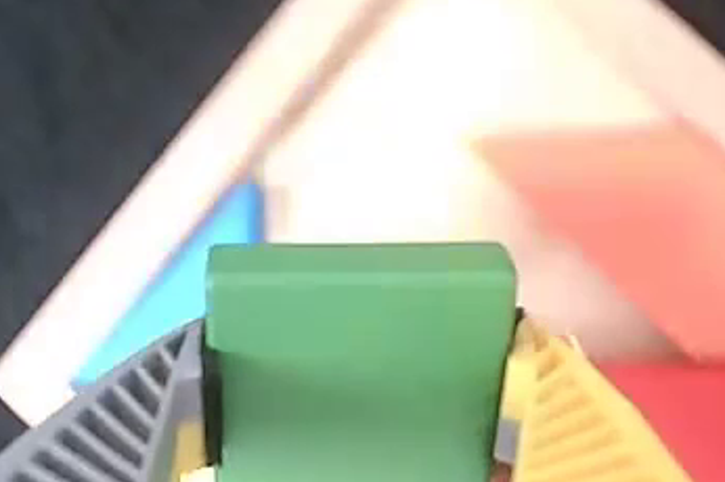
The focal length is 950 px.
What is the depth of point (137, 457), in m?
0.101
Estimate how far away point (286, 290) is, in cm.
11.4
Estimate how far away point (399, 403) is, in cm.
12.0
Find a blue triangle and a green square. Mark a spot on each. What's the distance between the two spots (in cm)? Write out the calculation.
Blue triangle: pixel (172, 300), depth ≈ 15.9 cm
Green square: pixel (359, 353), depth ≈ 11.7 cm
Offset across the image ≈ 2.8 cm
Depth offset = 15.9 − 11.7 = 4.2 cm
Straight-line distance = √(offset across the image² + depth offset²) = √(2.8² + 4.2²) = 5.0 cm
